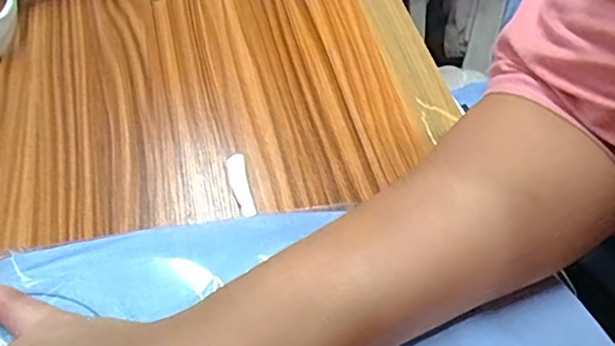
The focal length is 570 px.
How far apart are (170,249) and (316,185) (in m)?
0.139

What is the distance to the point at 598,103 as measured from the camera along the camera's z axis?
0.798 feet

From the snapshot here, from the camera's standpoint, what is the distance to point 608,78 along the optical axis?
0.236 m

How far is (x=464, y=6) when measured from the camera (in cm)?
107.9

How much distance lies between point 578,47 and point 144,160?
26.5 centimetres

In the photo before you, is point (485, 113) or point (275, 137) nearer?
point (485, 113)

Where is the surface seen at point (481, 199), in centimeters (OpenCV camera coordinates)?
(6.9, 1.0, 23.0)

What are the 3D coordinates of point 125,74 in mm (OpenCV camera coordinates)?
(-140, -76, 431)

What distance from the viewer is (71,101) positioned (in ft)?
1.350

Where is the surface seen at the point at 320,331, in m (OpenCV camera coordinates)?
(0.004, 0.053, 0.190)

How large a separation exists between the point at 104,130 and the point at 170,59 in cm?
8.4

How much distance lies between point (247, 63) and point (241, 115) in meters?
0.055

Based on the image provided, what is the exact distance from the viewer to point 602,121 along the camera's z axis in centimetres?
24.4

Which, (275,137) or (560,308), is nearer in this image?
(560,308)

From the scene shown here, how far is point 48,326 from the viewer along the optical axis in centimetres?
20.5

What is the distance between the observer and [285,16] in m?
0.476

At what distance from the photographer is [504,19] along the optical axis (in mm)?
1030

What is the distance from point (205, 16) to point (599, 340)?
14.42 inches

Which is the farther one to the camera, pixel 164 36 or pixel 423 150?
pixel 164 36

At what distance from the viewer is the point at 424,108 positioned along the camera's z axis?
0.411 meters

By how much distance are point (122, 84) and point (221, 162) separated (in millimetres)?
114

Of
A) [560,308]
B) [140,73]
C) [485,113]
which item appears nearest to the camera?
[560,308]

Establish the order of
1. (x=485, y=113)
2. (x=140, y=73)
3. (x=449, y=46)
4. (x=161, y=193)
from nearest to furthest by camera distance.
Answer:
1. (x=485, y=113)
2. (x=161, y=193)
3. (x=140, y=73)
4. (x=449, y=46)
